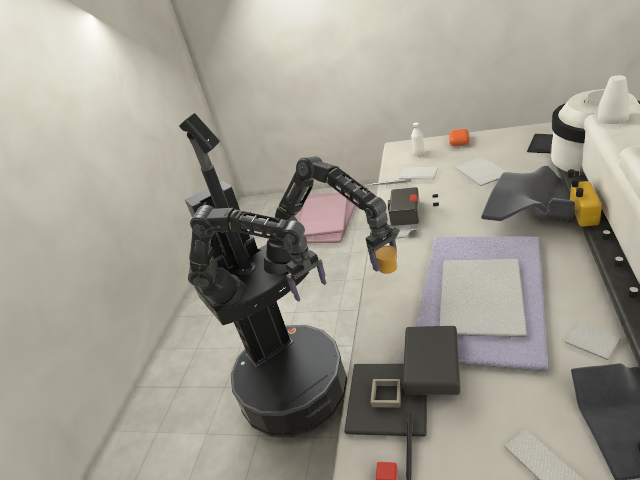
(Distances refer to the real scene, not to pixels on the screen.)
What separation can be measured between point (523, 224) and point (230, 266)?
4.447 ft

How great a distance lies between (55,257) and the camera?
2.546 meters

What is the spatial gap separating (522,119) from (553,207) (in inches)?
78.97

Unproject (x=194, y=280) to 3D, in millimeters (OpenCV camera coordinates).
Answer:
(-500, 161, 2005)

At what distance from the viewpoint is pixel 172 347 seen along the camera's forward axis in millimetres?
3296

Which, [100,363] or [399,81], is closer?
[100,363]

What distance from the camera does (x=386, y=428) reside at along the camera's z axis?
1.584 meters

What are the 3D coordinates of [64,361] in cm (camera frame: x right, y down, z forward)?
(-129.8, 61.7, 255.4)

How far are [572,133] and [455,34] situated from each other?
1.632 m

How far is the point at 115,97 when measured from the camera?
310.0cm

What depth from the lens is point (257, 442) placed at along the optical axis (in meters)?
2.576

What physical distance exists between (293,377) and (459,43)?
8.709 feet

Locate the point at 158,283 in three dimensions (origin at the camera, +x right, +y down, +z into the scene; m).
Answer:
(-1.091, 0.294, 3.397)

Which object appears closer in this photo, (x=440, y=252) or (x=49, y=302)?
(x=440, y=252)

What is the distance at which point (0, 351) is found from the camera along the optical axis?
220.7 centimetres

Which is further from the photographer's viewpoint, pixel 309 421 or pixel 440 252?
pixel 309 421

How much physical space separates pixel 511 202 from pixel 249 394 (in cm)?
155.5

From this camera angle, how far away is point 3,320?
2232 mm

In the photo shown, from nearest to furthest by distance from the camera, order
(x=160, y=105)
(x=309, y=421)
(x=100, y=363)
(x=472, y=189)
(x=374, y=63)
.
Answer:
(x=309, y=421)
(x=472, y=189)
(x=100, y=363)
(x=160, y=105)
(x=374, y=63)

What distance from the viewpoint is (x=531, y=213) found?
234.1cm

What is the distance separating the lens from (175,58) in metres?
3.827

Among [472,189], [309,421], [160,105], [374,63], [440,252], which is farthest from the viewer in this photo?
[374,63]

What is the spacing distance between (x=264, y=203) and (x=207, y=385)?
2.030m
